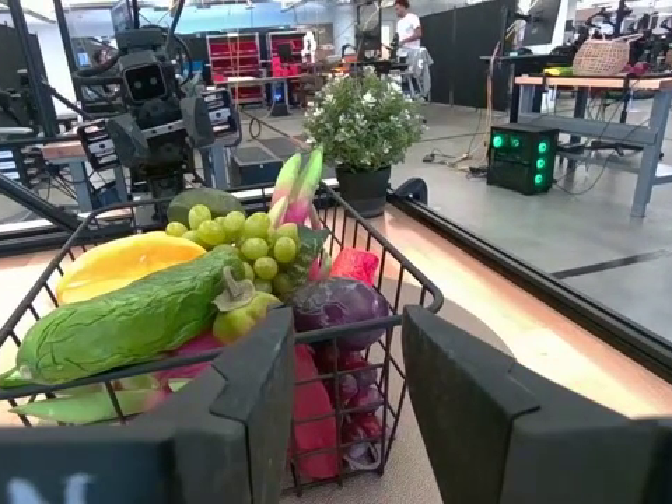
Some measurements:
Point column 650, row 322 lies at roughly 6.0 ft from the camera.
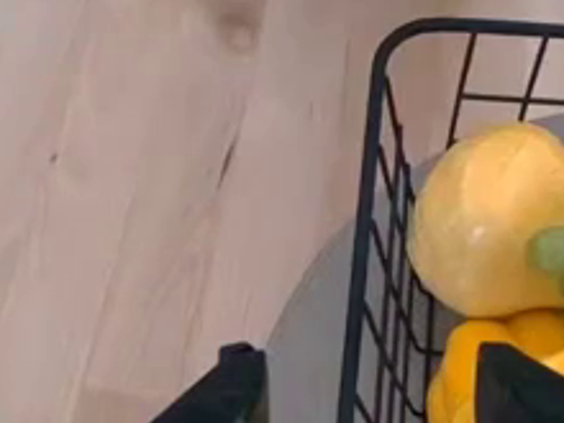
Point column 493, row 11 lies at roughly 1.5 ft from the camera.
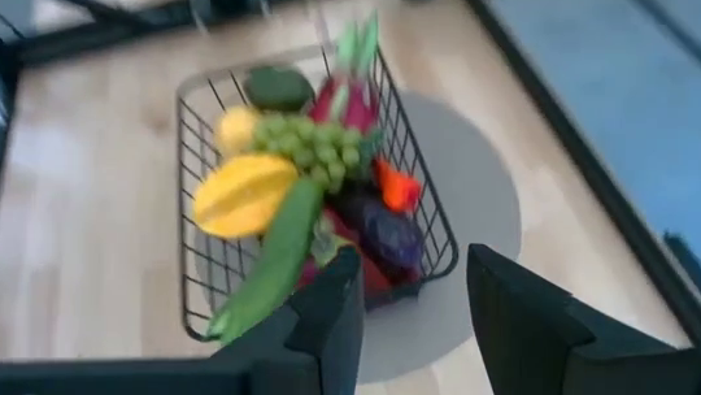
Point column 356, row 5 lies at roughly 2.3 ft from the camera.
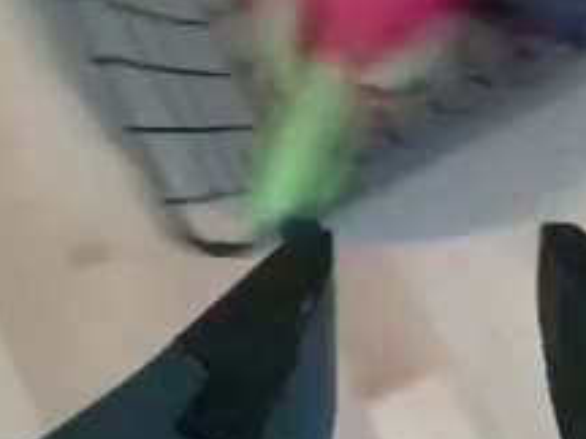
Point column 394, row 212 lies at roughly 1.4 ft from the camera.
